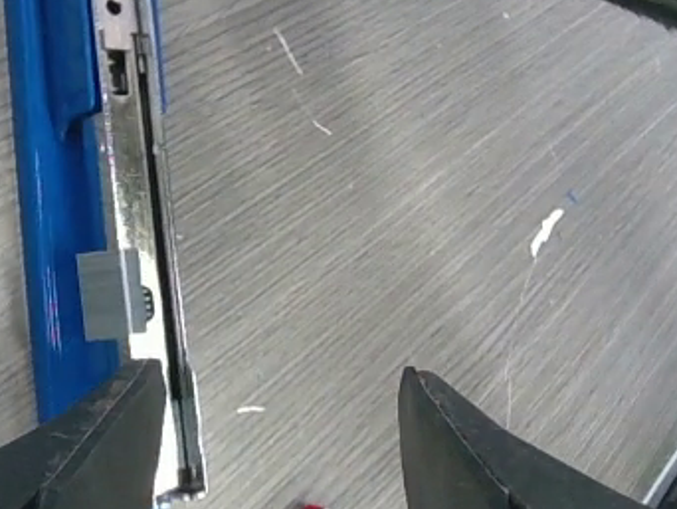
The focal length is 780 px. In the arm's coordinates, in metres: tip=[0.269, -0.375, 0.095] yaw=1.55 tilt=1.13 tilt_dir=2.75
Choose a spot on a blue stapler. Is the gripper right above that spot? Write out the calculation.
Blue stapler: at (84, 60)
Where the gripper would land: (104, 377)
Offset right in the picture ≈ -0.023 m
Offset up in the picture ≈ 0.073 m
Picture right, in the arm's axes = (cos(yaw), sin(yaw)) = (cos(1.55), sin(1.55)) = (0.021, 1.000)
Picture up, in the arm's axes = (-sin(yaw), cos(yaw)) = (-1.000, 0.021)
Move = offset right * picture right + offset up * picture up = -0.023 * (0.021, 1.000) + 0.073 * (-1.000, 0.021) = (-0.073, -0.021) m
Target = tip + move = (0.269, -0.375) + (-0.073, -0.021) = (0.196, -0.396) m
Length of the move = sqrt((-0.073)^2 + (-0.021)^2) = 0.076 m
Lined up (within 0.02 m)? 0.076 >= 0.02, so no
